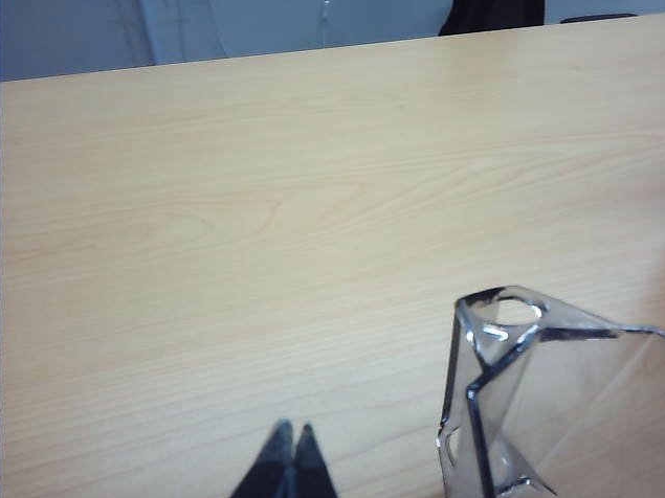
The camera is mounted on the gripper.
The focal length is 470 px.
Is the surface at (608, 119) set back farther from the camera than the surface at (63, 315)? Return a boolean.
true

Is the surface at (88, 458) set back farther from the camera than the surface at (356, 309)? Return a boolean.
false

Is the surface at (45, 391) set back farther from the camera than the surface at (18, 263)? Return a boolean.
false

